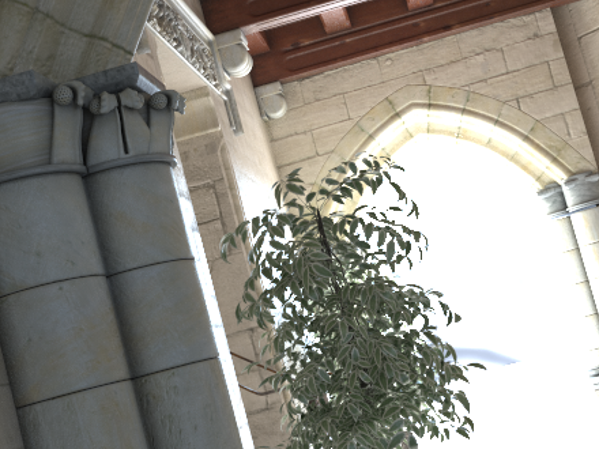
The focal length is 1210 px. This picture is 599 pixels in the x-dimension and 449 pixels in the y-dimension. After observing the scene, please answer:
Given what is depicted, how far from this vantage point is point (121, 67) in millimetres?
2709

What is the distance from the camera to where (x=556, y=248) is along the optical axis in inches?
327

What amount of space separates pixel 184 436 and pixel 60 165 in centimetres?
64

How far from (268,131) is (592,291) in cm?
250

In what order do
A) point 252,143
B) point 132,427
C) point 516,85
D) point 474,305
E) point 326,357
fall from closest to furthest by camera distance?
point 132,427, point 326,357, point 252,143, point 516,85, point 474,305

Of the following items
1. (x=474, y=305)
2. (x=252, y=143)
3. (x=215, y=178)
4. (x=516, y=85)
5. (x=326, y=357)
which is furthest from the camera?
(x=474, y=305)

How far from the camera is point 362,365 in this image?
12.2 feet

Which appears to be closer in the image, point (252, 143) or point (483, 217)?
point (252, 143)

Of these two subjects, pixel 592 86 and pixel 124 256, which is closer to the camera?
pixel 124 256

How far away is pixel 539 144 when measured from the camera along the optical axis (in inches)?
323

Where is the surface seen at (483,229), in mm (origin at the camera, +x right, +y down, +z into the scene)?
(1550, 40, 10061)

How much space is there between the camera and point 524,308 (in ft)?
32.7

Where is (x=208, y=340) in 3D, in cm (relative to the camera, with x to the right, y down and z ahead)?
(-20, 26, 273)

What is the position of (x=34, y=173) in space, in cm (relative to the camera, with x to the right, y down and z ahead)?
(-55, -11, 256)

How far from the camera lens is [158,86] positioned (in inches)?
114

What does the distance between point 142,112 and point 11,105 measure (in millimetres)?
309

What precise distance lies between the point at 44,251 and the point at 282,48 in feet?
19.6

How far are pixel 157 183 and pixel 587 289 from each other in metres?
5.95

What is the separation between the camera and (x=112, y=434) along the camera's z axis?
2.52 metres

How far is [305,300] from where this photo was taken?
3.88 m

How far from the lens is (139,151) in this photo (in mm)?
2716

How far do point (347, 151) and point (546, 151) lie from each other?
1.37 metres

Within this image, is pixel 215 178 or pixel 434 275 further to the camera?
pixel 434 275
